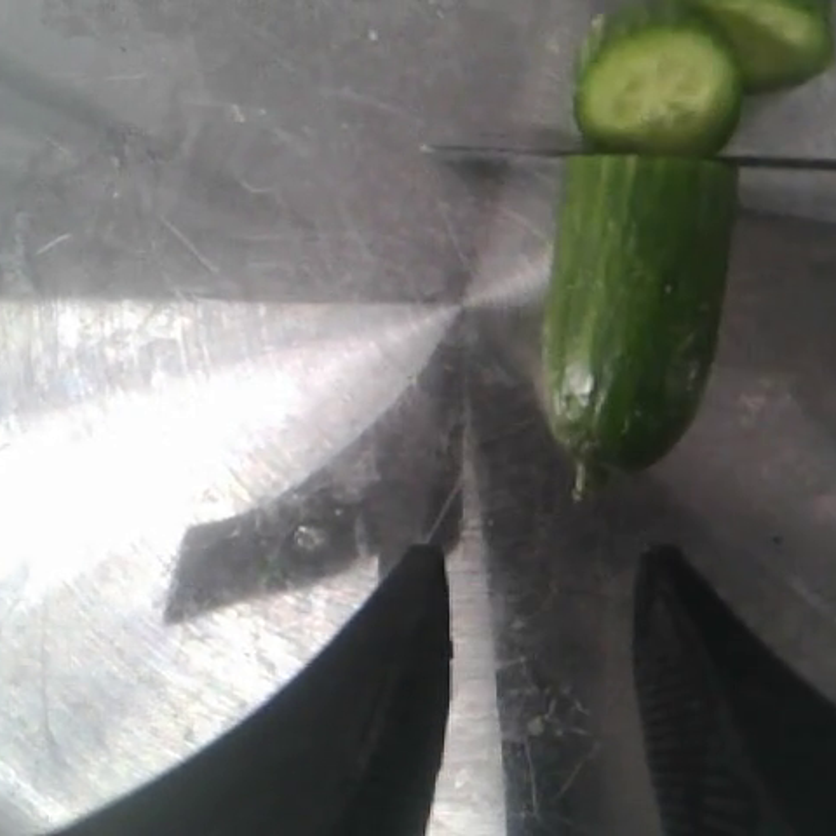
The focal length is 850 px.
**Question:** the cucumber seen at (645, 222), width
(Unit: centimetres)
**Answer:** 2.2 centimetres

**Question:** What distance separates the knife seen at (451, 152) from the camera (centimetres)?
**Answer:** 13.4 centimetres

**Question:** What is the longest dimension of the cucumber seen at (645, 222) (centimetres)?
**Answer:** 4.0 centimetres

